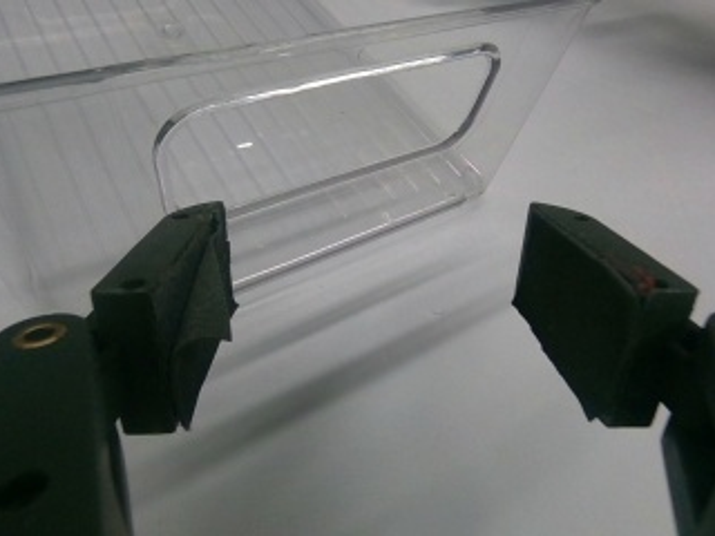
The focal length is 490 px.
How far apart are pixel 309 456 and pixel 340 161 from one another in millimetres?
107

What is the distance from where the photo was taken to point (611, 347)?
8.0 cm

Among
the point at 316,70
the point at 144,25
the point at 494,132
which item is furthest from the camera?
the point at 144,25

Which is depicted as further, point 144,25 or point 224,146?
point 144,25

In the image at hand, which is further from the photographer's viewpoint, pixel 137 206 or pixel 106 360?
pixel 137 206

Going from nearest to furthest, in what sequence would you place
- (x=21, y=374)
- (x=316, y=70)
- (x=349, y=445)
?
(x=21, y=374) → (x=316, y=70) → (x=349, y=445)

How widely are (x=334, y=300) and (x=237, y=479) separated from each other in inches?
2.25

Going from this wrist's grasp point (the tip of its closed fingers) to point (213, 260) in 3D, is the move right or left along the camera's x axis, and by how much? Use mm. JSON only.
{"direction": "left", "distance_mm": 31}

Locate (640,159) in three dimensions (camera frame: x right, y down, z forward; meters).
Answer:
(0.130, -0.050, 0.223)

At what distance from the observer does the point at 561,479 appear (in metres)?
0.133

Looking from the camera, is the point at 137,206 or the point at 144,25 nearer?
the point at 137,206

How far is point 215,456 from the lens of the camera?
119mm

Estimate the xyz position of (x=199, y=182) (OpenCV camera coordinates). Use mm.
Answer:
(-54, -29, 165)

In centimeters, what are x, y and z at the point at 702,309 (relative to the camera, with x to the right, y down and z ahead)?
(12.7, 1.5, 17.8)

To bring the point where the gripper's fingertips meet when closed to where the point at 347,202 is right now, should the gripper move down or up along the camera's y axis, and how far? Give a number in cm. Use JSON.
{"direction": "up", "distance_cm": 1.9}

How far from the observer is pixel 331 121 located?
0.195m

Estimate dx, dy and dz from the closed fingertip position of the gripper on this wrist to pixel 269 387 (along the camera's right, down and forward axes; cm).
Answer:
(-2.8, 3.7, 2.4)

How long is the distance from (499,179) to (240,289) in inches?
4.50

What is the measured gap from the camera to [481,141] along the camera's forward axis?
0.161 metres

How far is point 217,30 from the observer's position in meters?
0.216

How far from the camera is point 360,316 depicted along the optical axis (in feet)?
0.489

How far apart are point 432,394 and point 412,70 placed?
6.22 inches

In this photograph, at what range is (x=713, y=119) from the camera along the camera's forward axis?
0.840 feet

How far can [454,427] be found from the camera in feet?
0.443

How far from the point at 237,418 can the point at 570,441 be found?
94 millimetres

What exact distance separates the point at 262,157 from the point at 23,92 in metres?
0.112

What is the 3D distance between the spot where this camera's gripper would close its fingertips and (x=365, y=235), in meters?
0.058
